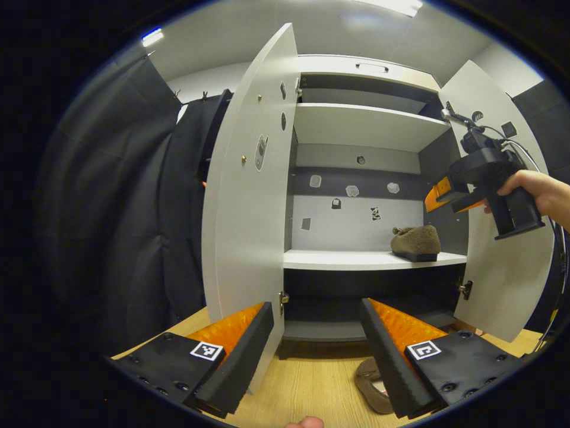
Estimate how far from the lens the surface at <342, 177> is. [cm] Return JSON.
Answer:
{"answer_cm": 69.1}
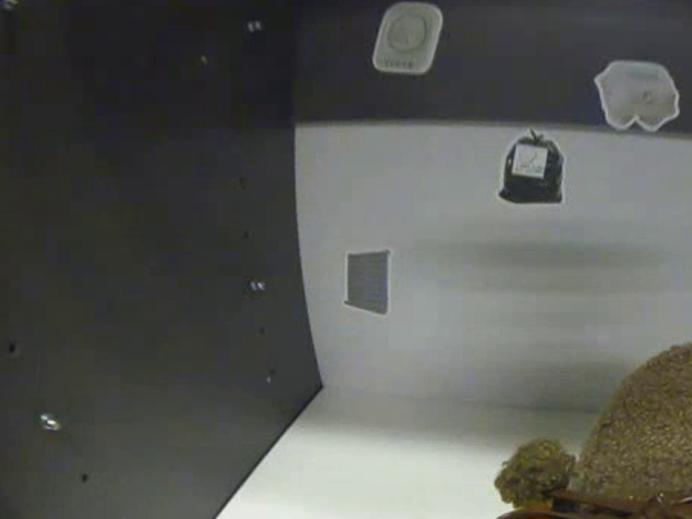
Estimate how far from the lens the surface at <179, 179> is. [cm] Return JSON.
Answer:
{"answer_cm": 22.3}
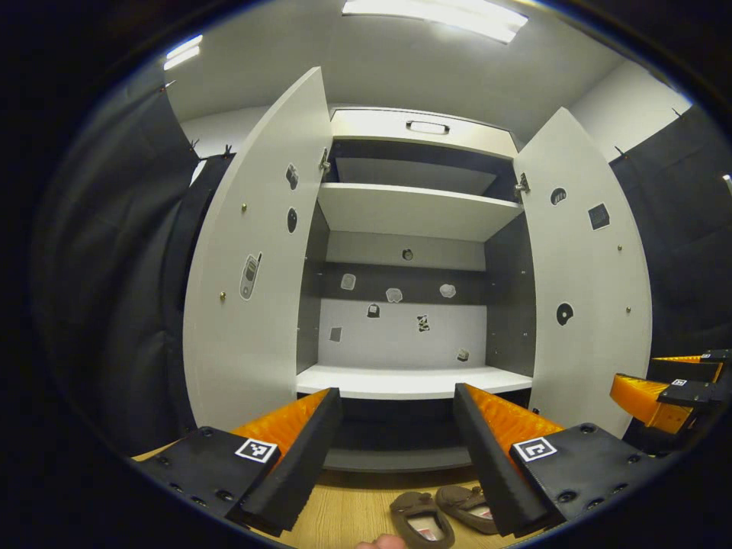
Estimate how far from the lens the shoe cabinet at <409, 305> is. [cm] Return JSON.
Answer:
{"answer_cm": 73.1}
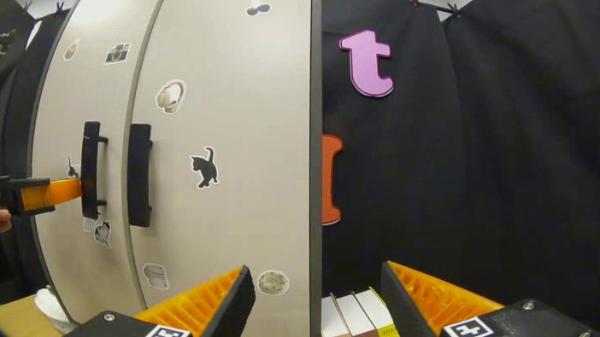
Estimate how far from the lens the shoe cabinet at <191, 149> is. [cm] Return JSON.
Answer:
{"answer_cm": 33.4}
